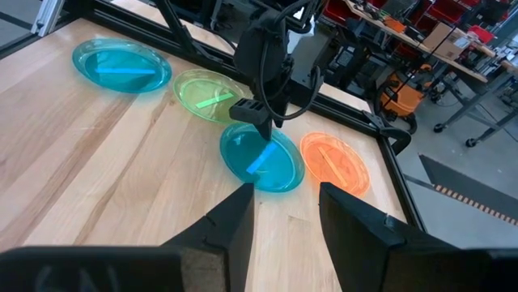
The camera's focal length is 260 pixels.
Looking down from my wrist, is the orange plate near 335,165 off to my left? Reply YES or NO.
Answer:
NO
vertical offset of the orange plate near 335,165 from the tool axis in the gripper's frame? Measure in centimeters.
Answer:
down: 16.1
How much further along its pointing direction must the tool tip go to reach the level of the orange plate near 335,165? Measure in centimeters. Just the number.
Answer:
38.4
